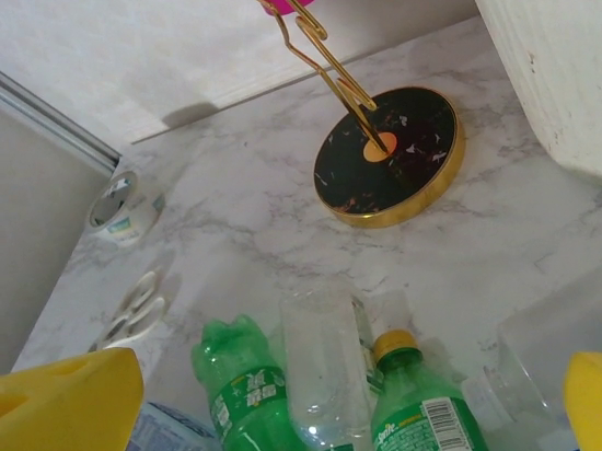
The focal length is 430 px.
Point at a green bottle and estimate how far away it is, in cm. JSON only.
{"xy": [242, 379], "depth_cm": 30.2}
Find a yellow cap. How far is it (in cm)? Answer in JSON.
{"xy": [397, 339], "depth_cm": 28.8}
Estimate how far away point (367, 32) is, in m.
0.525
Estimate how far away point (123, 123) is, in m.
0.746
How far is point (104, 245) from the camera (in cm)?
63.6
